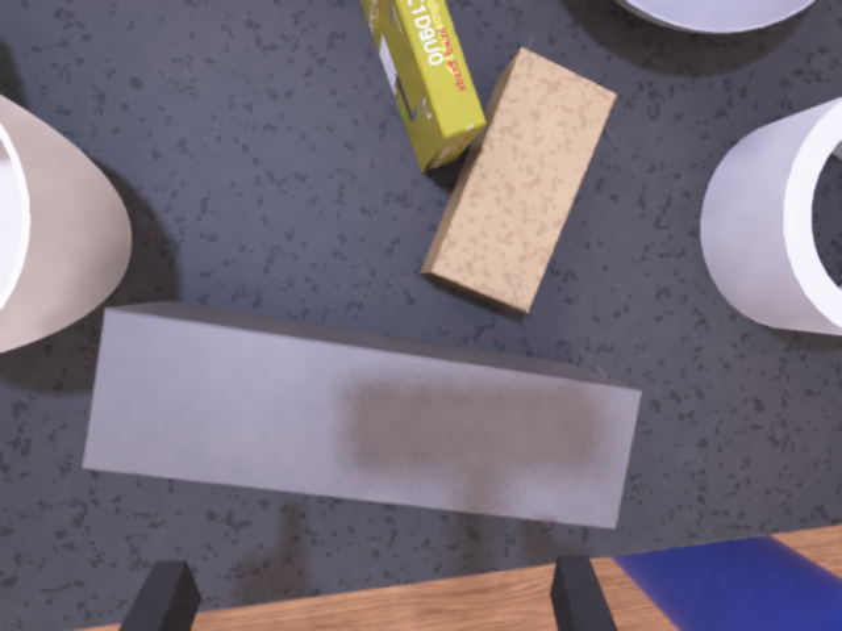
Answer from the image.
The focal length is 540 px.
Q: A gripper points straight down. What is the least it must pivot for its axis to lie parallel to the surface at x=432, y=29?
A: 90°.
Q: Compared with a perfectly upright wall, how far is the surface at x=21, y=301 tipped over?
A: 0°.
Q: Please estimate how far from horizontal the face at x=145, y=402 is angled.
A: 0°.
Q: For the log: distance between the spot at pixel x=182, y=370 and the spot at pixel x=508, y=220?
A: 124 mm.
